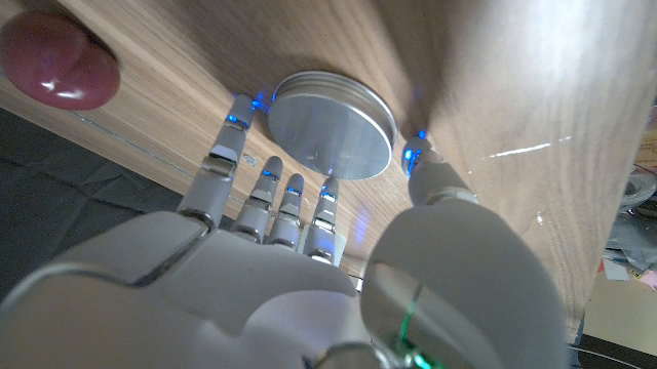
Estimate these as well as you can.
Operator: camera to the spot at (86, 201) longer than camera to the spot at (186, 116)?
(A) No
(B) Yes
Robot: B
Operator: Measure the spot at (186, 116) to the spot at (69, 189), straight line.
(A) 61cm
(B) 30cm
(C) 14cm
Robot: A
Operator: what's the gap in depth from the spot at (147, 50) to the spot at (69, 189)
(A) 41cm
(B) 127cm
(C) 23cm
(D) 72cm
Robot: A
